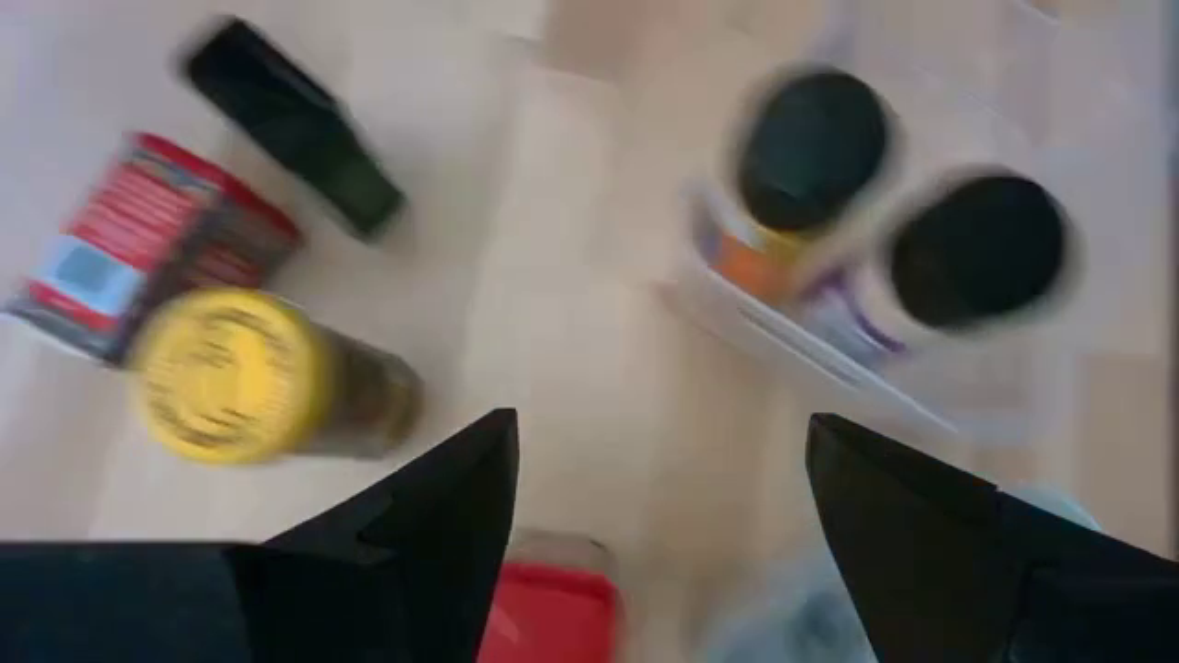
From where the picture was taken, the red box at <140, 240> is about 8.2 inches away.
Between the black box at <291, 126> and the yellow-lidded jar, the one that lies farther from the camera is the black box.
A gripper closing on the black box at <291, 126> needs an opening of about 1.2 inches.
